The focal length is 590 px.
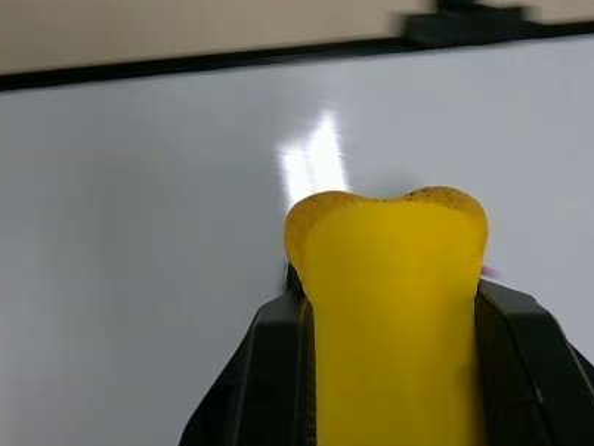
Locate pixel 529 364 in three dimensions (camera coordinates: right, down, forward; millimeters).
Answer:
(29, 17, 70)

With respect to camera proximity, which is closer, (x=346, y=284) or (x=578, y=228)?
(x=346, y=284)

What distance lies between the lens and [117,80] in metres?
0.13

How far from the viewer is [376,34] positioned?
142 mm

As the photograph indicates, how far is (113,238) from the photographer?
0.12 m

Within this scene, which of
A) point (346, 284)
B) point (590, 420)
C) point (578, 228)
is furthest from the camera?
point (578, 228)

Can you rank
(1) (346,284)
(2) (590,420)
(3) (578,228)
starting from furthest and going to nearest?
(3) (578,228)
(1) (346,284)
(2) (590,420)

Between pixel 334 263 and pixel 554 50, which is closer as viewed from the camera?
pixel 334 263

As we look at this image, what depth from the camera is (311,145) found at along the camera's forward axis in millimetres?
129

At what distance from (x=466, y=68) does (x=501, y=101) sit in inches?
0.45

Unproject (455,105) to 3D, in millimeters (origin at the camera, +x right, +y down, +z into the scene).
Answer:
(36, -27, 133)

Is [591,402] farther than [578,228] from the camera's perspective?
No

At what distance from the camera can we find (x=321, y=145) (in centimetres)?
12.9

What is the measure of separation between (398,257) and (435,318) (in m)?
0.01

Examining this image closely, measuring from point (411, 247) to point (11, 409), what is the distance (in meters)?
0.08

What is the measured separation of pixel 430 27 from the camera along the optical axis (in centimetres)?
13.9

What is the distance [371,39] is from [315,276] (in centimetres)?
7.0

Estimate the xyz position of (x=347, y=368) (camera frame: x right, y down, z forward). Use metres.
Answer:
(0.008, 0.021, 0.084)

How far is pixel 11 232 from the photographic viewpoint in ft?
0.39

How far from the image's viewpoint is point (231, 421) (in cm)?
6.7

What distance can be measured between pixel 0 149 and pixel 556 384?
0.11m

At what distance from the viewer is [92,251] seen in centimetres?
11.8

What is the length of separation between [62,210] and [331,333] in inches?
2.54
